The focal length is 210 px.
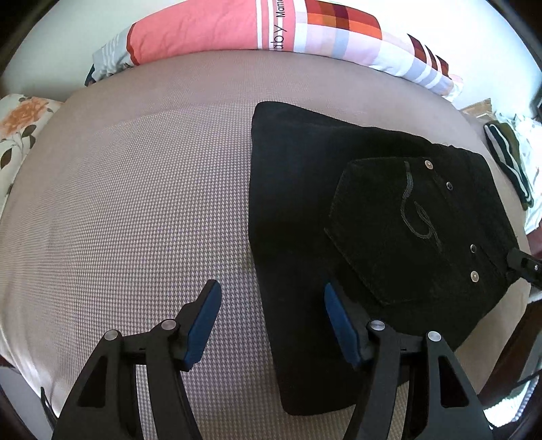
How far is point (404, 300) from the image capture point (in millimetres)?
121

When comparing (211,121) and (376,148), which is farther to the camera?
(211,121)

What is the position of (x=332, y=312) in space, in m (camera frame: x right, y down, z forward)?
(0.032, 0.043, 0.100)

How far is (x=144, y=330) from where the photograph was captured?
119mm

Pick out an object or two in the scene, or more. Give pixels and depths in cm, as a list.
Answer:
- black pants [305, 202]: 14.8 cm
- beige sheet [135, 202]: 16.0 cm

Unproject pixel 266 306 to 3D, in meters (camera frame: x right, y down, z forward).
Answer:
(-0.003, 0.047, 0.123)

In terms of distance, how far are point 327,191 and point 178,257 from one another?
123 millimetres

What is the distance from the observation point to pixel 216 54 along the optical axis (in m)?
0.305

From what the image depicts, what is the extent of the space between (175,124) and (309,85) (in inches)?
8.08

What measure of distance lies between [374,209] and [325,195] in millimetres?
41

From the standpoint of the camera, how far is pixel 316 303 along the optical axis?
0.120 m

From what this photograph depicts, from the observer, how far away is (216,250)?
149 mm

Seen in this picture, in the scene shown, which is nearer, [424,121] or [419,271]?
[419,271]

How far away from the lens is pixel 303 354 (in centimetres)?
10.7

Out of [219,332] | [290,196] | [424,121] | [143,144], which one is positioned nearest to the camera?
[219,332]

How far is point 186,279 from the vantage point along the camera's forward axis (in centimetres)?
13.8

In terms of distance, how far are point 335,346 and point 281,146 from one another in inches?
6.22

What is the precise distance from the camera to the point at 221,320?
0.129 metres
